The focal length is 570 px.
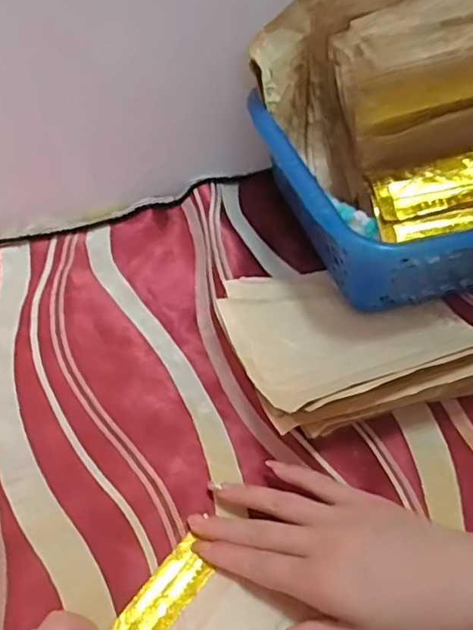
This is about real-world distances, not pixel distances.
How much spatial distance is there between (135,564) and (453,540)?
17.7 centimetres

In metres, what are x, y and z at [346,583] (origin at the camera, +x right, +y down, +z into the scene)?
(0.056, 0.136, 0.276)

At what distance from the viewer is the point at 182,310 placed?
467 millimetres

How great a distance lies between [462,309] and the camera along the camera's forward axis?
17.93 inches

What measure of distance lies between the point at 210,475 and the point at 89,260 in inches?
9.18

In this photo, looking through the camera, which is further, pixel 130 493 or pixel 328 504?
pixel 130 493

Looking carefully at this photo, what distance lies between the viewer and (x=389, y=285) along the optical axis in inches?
16.27

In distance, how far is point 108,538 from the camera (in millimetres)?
328

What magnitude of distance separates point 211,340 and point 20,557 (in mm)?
206

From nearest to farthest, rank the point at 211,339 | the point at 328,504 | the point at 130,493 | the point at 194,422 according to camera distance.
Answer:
1. the point at 328,504
2. the point at 130,493
3. the point at 194,422
4. the point at 211,339

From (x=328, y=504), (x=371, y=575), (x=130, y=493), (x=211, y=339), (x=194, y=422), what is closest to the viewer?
(x=371, y=575)

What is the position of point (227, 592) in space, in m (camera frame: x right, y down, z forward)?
(-0.005, 0.159, 0.307)

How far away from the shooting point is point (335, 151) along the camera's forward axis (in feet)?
1.622

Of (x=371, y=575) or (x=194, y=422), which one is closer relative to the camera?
(x=371, y=575)

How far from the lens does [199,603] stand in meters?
0.304

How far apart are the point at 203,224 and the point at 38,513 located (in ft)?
0.935

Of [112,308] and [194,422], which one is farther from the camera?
[112,308]

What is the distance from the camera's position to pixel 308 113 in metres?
0.493

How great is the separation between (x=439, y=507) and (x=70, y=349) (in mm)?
282

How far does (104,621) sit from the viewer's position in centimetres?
29.5

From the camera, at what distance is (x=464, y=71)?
38.5cm

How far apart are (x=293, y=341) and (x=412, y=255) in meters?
0.095

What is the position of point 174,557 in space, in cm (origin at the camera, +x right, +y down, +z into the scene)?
(-3.7, 14.5, 32.2)
